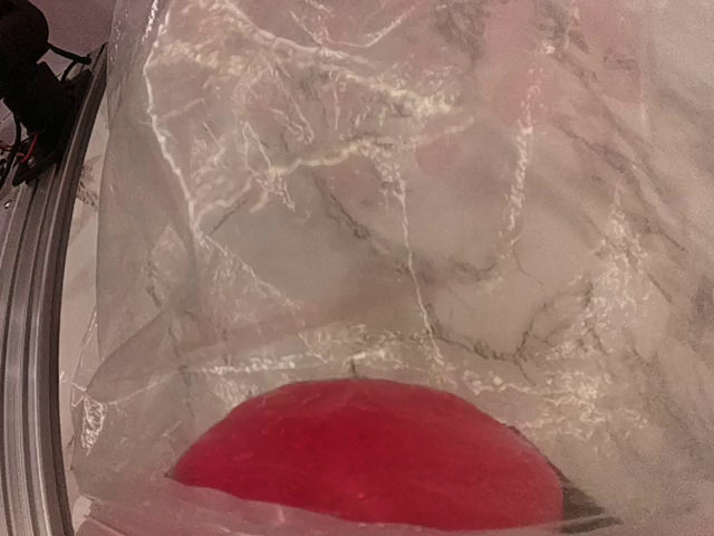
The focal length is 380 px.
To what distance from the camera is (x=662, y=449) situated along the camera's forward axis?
9.4 centimetres

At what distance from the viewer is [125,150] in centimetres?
24.2

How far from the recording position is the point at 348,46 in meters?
0.250

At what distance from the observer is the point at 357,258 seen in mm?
158

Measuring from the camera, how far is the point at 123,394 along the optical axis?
0.146 metres

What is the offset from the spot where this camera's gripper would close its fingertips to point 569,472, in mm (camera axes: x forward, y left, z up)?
(7, -73, -17)

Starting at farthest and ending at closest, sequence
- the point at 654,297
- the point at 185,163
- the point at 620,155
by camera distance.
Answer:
the point at 185,163, the point at 620,155, the point at 654,297

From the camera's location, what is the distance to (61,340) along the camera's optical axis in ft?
0.558

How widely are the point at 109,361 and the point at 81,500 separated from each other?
0.070 metres

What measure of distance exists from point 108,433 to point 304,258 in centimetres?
11.9

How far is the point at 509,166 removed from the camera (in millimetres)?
168

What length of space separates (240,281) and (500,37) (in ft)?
0.792

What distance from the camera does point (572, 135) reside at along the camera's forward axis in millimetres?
171

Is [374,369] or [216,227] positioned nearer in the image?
[374,369]

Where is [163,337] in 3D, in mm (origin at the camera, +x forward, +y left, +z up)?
(157, 82, -32)

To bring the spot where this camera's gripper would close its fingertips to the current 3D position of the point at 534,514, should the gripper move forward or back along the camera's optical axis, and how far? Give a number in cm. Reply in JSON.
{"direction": "back", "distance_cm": 3.8}

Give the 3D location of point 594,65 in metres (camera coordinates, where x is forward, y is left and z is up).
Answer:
(0.199, -0.166, 0.134)

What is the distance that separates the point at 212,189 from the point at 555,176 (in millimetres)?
174

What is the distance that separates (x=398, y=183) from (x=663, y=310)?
0.131m

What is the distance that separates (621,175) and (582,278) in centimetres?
6.8

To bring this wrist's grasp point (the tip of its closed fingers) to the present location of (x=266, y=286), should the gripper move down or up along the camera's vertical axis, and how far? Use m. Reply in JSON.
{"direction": "up", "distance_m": 0.043}

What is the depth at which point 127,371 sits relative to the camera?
15.1 cm

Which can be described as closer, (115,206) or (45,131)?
(115,206)

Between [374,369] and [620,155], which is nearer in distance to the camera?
[374,369]

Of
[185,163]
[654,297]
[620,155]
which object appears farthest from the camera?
[185,163]

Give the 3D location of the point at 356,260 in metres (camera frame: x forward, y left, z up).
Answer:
(0.158, -0.003, 0.002)

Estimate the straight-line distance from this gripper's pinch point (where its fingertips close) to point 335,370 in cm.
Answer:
4.4
